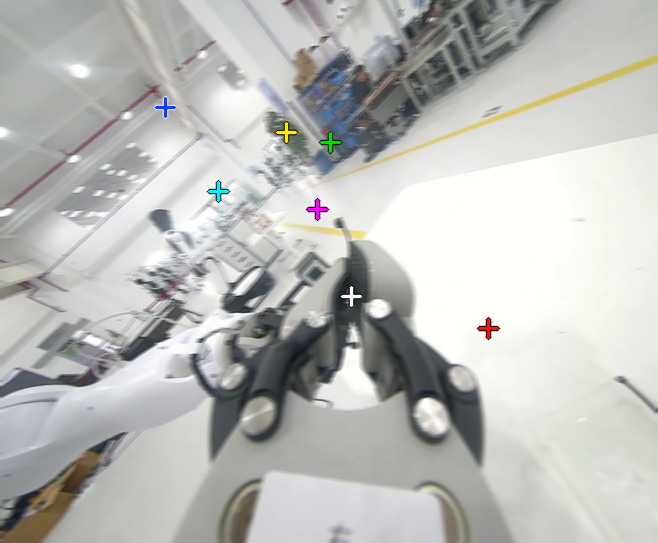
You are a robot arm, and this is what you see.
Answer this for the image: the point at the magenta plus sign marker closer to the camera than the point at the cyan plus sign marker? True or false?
True.
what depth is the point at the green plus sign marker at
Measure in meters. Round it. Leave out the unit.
4.9
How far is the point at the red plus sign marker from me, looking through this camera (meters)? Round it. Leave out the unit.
0.3
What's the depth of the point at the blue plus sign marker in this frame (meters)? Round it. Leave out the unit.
6.0
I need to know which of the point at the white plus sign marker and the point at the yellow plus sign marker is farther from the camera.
point at the yellow plus sign marker
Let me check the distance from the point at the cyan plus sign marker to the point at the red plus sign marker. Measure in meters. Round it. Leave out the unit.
7.1
